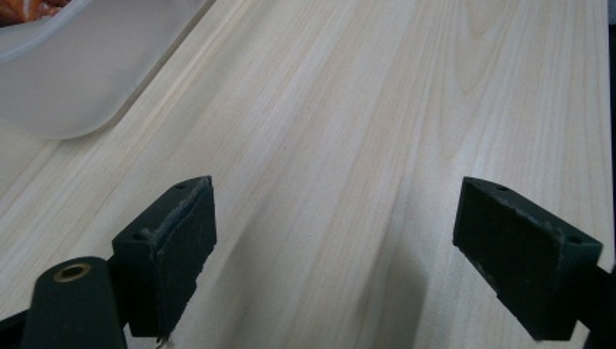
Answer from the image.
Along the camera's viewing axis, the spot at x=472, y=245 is 0.088 m out.
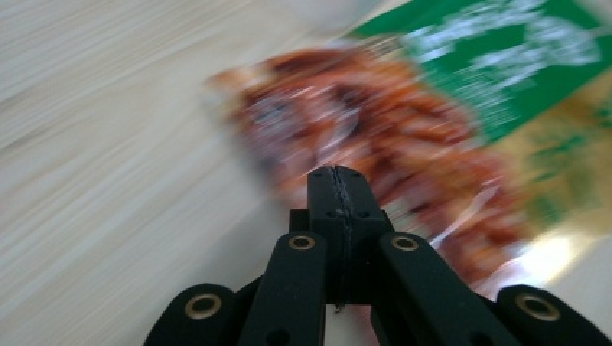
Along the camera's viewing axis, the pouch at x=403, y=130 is 0.151 m out.
